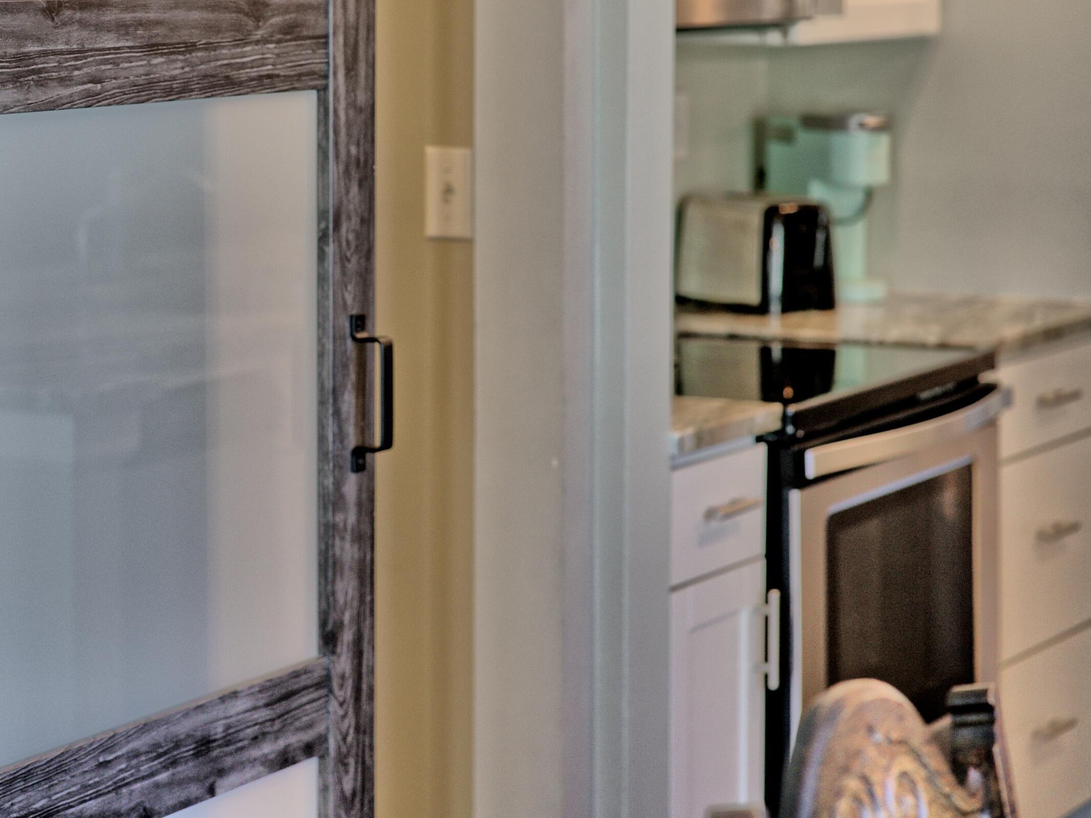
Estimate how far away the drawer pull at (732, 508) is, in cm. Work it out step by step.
Endpoints: (703, 518), (762, 498)
Actual span ~ 7.9 cm
Span in pixels = sqrt((762 - 703)**2 + (518 - 498)**2) = 62 px
Focal length ~ 3640 px
Depth = focal length * actual span / span in pixels = 3640 * 7.9 / 62 = 463.8 cm
